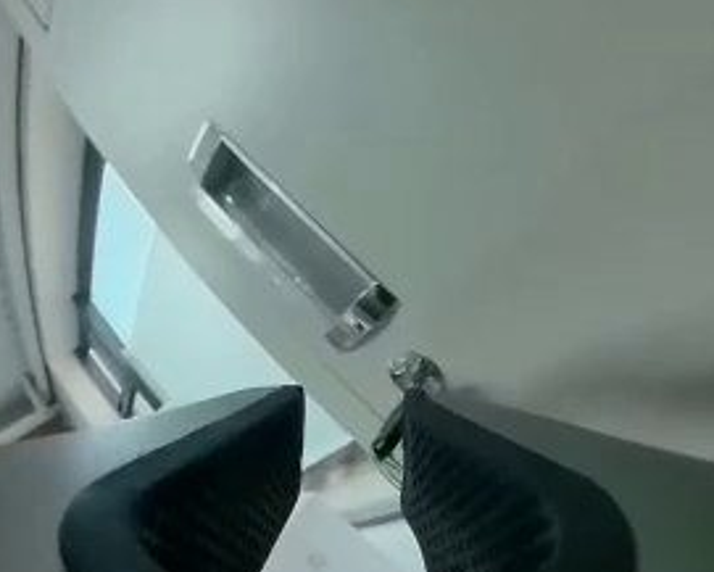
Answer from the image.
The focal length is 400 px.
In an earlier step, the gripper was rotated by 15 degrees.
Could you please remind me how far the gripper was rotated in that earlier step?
15 degrees
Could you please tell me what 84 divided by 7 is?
It is 12
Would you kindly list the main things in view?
There is a pale panel with a shiny metal handle, a round metal lock with what looks like a key, two dark gripper fingers, and a window-like opening in the background.
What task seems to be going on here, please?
Handling a key at a lock
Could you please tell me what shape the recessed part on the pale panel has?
It is a long, narrow rectangle.
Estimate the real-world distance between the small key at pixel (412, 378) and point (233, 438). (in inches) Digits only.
3.3
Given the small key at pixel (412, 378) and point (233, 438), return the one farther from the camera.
small key at pixel (412, 378)
